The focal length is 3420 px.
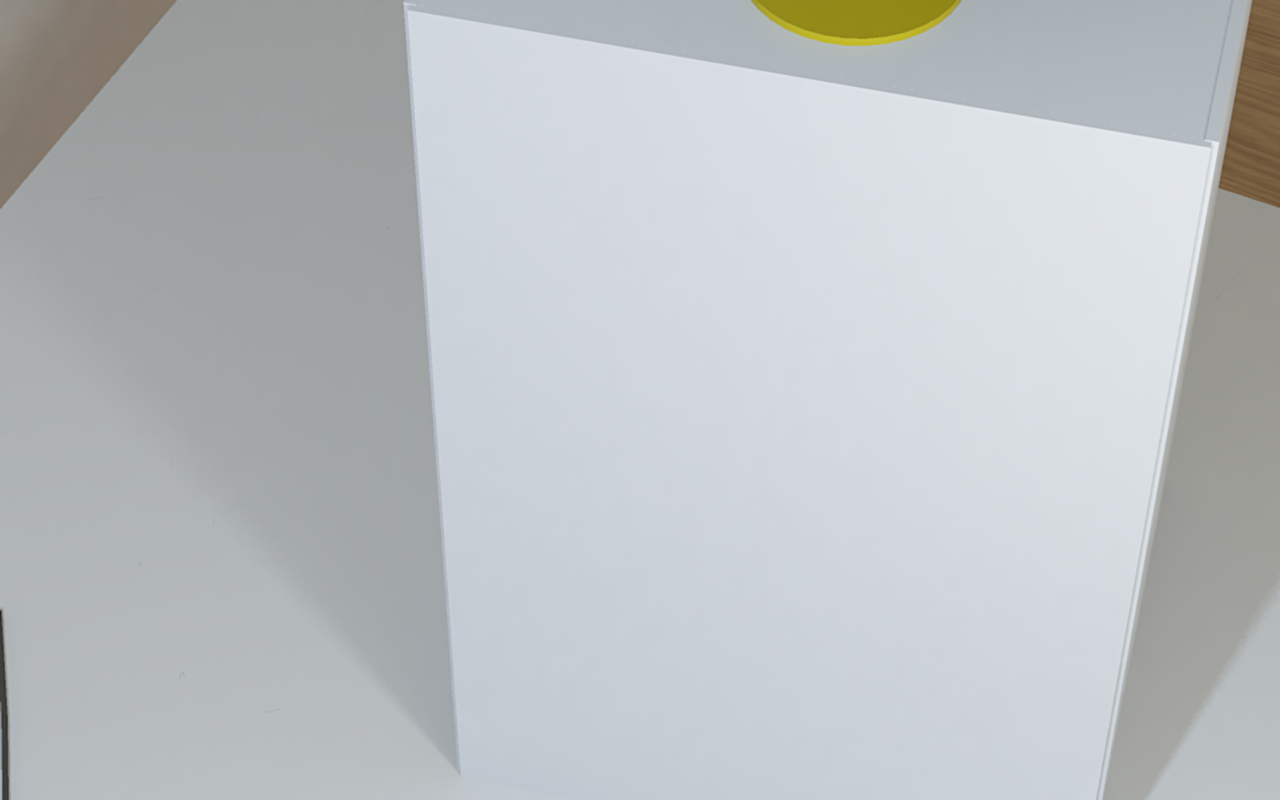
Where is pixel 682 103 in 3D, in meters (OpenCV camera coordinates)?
(0.017, -0.120, 1.390)

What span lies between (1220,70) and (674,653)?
453 mm

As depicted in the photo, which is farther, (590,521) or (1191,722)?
(1191,722)

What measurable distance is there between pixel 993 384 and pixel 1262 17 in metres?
1.83

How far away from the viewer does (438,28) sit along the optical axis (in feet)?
4.57

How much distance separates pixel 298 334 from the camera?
2.00 m

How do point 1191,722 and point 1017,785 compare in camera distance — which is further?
point 1191,722

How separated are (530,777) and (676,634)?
16.7cm

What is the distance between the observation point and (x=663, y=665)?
1681mm

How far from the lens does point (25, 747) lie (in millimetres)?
1810

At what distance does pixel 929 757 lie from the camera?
1.68m

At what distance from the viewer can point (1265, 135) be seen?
3.11 metres

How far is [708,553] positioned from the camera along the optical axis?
1605 millimetres

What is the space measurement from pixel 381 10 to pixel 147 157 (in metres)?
0.19

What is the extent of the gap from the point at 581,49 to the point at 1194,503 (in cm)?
66.5

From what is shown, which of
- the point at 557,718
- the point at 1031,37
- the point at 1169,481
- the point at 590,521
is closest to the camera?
the point at 1031,37

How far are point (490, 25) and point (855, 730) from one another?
46.4cm

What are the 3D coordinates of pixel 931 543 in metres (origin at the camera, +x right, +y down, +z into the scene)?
(0.133, 0.065, 1.559)

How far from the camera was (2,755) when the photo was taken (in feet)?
5.92

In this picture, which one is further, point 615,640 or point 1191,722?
point 1191,722

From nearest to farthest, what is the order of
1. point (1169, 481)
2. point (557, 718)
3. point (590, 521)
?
1. point (590, 521)
2. point (557, 718)
3. point (1169, 481)

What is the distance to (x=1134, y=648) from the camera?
1.85 meters

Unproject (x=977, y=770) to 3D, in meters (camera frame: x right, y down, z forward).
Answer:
(0.166, 0.182, 1.681)
